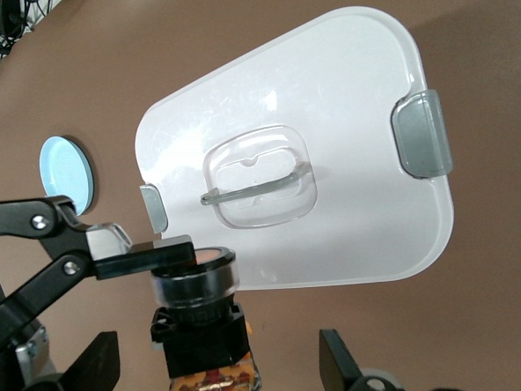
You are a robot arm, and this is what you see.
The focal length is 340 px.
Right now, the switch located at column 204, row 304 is 4.5cm from the gripper tips.
